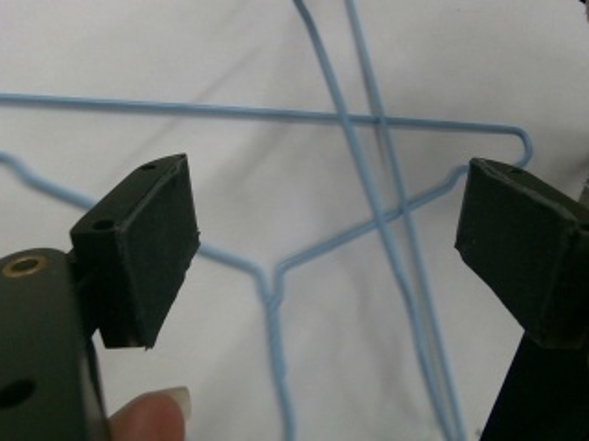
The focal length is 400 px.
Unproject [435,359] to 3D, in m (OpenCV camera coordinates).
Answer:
(0.077, 0.076, 0.215)

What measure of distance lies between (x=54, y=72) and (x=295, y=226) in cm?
16.6

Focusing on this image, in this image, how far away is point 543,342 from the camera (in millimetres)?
82

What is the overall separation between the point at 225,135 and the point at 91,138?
2.90 inches

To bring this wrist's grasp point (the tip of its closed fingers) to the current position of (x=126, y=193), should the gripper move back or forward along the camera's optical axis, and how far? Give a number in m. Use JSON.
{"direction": "back", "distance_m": 0.020}

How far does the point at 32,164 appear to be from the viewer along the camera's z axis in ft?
0.691

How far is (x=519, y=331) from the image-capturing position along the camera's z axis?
0.233 meters

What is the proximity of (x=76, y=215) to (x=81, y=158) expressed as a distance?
0.034 m

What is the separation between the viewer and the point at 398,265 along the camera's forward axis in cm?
23.3

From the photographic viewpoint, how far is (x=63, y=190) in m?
0.208

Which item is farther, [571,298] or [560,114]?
[560,114]

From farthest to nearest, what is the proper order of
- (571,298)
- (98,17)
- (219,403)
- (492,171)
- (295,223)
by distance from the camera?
(98,17), (295,223), (219,403), (492,171), (571,298)

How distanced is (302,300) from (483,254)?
12.5 cm

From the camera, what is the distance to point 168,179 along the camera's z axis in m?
0.095

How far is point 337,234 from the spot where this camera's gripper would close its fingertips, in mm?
126

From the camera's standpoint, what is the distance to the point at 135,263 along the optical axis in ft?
0.257

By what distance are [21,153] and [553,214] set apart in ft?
0.782

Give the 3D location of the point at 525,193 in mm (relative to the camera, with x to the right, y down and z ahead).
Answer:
(50, -6, 85)

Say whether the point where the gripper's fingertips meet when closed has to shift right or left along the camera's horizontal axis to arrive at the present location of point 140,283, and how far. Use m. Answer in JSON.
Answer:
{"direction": "left", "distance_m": 0.038}

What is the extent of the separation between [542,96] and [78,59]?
0.338 m

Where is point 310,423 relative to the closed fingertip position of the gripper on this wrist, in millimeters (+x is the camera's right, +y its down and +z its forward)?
(0, 102, 82)

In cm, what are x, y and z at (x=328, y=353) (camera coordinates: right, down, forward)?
(1.8, 6.9, 20.5)

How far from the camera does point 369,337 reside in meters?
0.213

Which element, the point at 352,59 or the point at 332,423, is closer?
the point at 332,423

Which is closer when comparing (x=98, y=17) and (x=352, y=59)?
(x=98, y=17)

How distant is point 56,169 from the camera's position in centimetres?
21.2

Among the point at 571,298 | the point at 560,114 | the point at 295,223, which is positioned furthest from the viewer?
the point at 560,114
